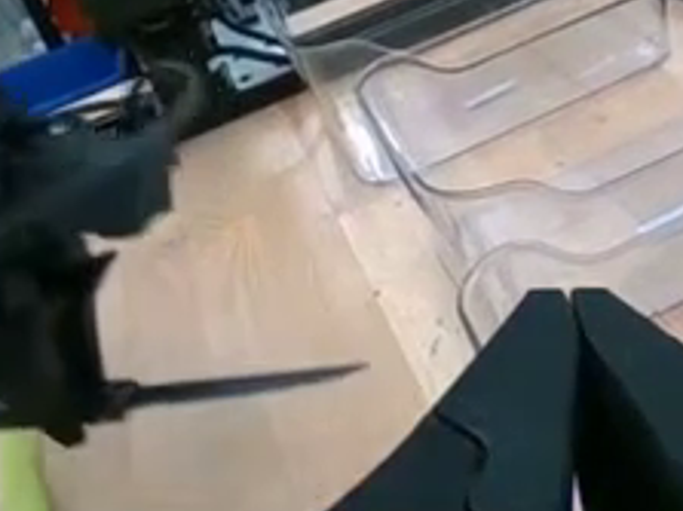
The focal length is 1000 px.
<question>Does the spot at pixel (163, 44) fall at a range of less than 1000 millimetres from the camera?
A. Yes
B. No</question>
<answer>A</answer>
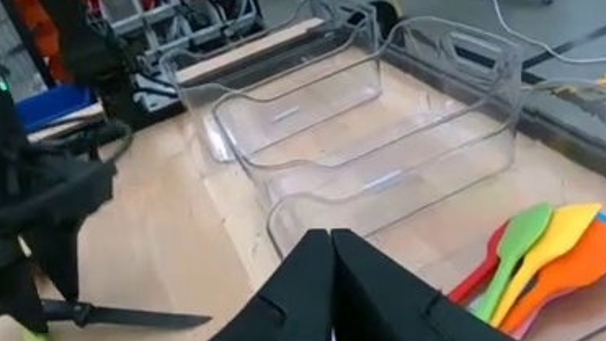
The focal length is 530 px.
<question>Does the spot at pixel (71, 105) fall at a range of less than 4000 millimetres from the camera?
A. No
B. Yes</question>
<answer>B</answer>
